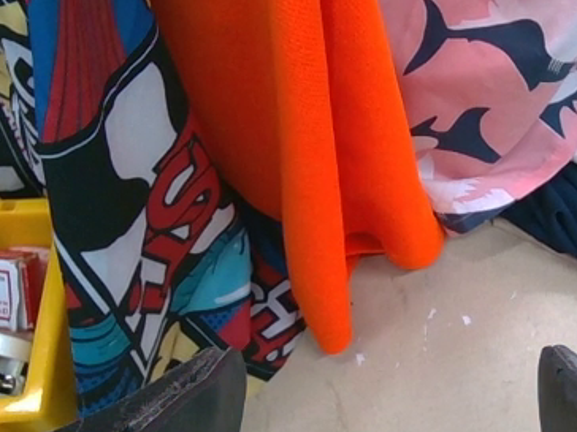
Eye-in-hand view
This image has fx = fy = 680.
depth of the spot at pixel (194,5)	262 mm
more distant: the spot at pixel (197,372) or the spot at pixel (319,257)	the spot at pixel (319,257)
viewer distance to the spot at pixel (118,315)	269 mm
